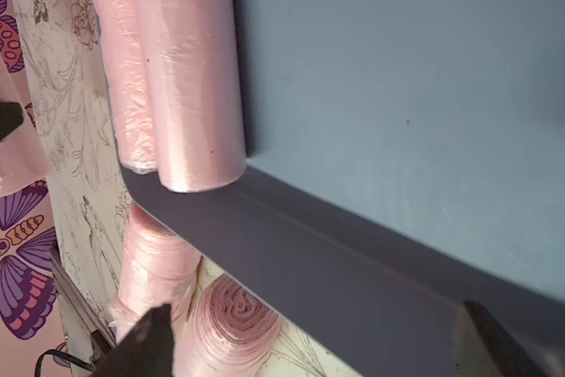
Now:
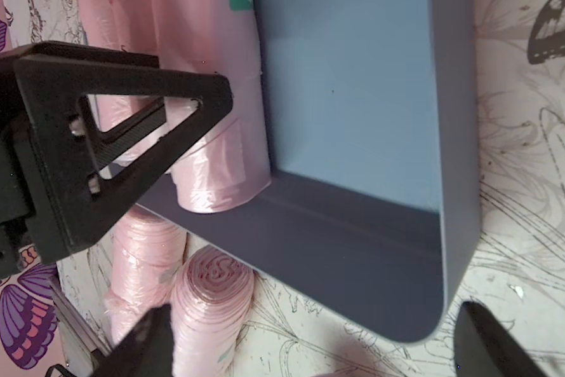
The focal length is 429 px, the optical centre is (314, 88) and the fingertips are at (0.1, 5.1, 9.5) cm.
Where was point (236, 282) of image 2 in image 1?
[263, 319]
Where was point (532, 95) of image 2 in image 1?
out of view
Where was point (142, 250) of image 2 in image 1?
[155, 264]
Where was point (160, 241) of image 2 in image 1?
[173, 256]
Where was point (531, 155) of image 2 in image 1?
out of view
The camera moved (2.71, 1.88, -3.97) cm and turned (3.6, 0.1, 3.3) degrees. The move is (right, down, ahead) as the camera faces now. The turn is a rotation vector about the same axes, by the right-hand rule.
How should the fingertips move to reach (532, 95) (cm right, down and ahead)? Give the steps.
Match in image 1: out of view, so can't triangulate
Depth by eye ≈ 14.1 cm
Right of the camera = (x - centre x) × depth / focal length = (532 - 314) × 14.1 / 429 = 7.2 cm
Down from the camera = (y - centre y) × depth / focal length = (95 - 88) × 14.1 / 429 = 0.2 cm
From the fingertips = (right, down, depth) - fingertips = (7.2, 0.2, 14.1) - (0.1, 5.1, 9.5) = (7.1, -4.9, 4.6) cm
Between the fingers? no
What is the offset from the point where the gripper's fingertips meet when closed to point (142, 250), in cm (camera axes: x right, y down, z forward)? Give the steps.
Match in image 1: (155, 264)
Lens distortion: small
Corrected for the turn = (155, 264) rotated by (-3.6, -0.1, -3.3) degrees = (161, 306)
Disparity in y = 306 - 250 = 56 px
Pixels from centre = 306 - 88 = 218 px
Depth = (focal length × move down - pixels from centre × move ahead) / disparity = (429 × 1.88 - 218 × (-3.97)) / 56 = (806.52 - (-865.46)) / 56 = 1671.98 / 56 = 29.9 cm
Right of the camera ≈ -12.0 cm
Down from the camera ≈ 10.5 cm
From the fingertips = (right, down, depth) - fingertips = (-12.0, 10.5, 29.9) - (0.1, 5.1, 9.5) = (-12.1, 5.4, 20.4) cm
Between the fingers? no
